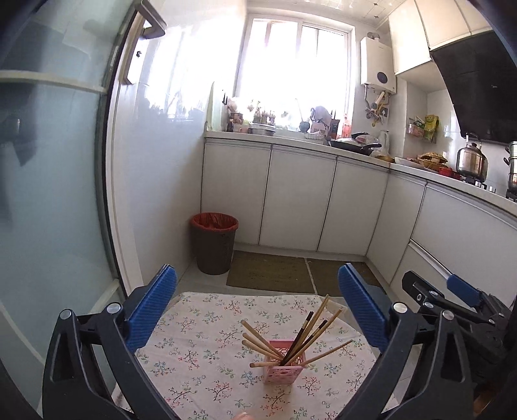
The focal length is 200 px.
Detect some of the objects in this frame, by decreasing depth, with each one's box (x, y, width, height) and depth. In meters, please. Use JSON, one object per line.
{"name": "green floor mat", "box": [308, 259, 76, 38], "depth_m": 1.217}
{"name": "green floor mat", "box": [226, 251, 88, 42], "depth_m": 1.170}
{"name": "black frying pan", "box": [329, 140, 53, 16], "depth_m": 1.154}
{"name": "brown trash can", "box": [190, 213, 48, 62], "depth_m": 0.989}
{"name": "pink plastic basket", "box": [263, 340, 43, 44], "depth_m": 0.304}

